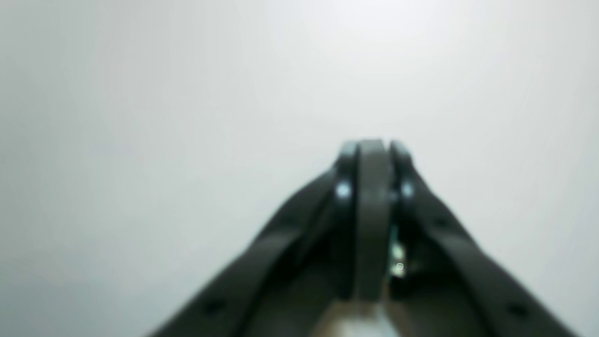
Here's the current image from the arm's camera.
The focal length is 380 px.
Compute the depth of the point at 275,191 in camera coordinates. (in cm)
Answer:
13.0 cm
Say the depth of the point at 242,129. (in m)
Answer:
0.132 m
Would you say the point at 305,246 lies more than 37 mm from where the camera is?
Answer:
yes
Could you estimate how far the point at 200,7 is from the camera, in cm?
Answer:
13.4 cm
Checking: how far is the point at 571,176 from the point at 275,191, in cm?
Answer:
9.7 cm
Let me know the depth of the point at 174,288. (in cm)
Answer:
13.9 cm
